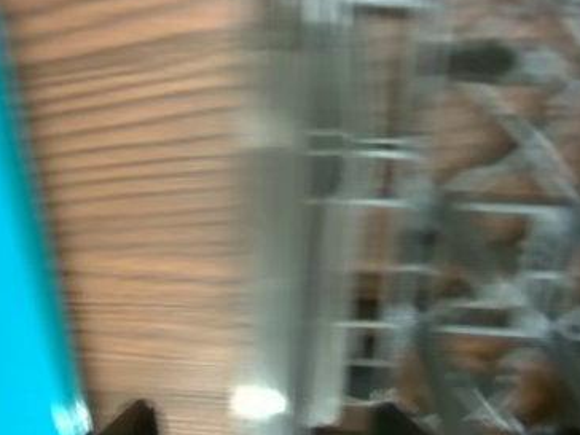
Estimate how far from the lens pixel (x=566, y=147) is.
1) 4.0 inches
2) 8.1 inches
Answer:
2
Find how much deeper pixel (x=354, y=88) is than pixel (x=150, y=431) in this image.
1) 2.2 inches
2) 1.5 inches
3) 4.6 inches
4) 3.2 inches
Answer:
3
Depth estimate for pixel (x=375, y=90), please.
1) 5.2 inches
2) 12.6 inches
3) 8.1 inches
4) 3.3 inches
Answer:
3
Pixel (x=576, y=184) — depth?
1) 18.0 inches
2) 8.2 inches
Answer:
2
Is pixel (x=410, y=70) less than 10 inches from the camera?
1) No
2) Yes
Answer:
2
Checking: how far is pixel (x=150, y=431) from pixel (x=576, y=184)?
1) 0.8 inches
2) 1.7 inches
3) 7.4 inches
4) 3.6 inches
Answer:
3
